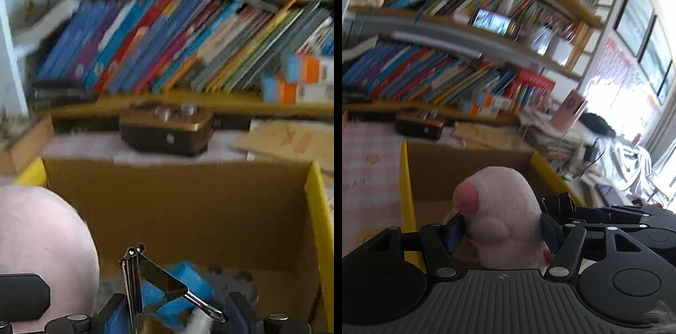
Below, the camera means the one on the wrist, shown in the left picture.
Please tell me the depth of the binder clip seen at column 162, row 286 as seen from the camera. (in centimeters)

12.6 cm

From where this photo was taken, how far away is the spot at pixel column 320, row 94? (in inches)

23.0 in

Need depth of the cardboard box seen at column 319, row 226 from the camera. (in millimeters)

216 mm

